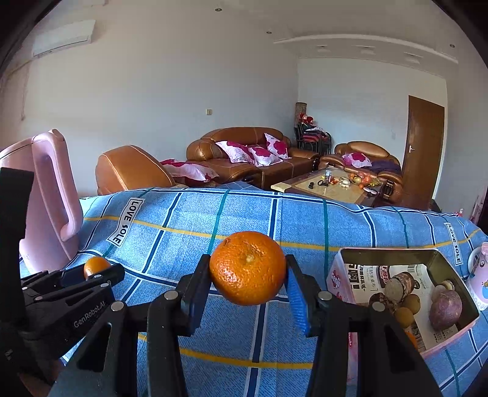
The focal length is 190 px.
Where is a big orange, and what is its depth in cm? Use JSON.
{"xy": [248, 266], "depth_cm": 9.3}
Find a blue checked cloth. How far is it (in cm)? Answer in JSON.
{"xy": [251, 350], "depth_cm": 13.2}
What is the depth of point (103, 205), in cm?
29.6
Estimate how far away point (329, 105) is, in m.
3.375
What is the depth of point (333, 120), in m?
3.441
